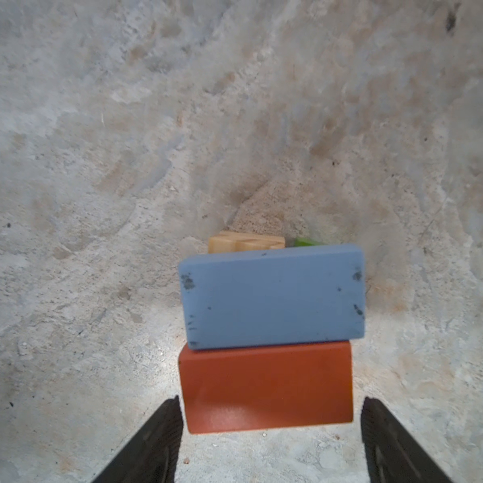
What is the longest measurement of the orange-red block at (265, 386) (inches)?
2.4 inches
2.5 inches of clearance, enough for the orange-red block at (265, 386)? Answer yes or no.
yes
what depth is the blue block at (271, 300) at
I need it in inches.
3.6 inches
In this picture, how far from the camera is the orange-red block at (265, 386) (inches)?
3.7 inches
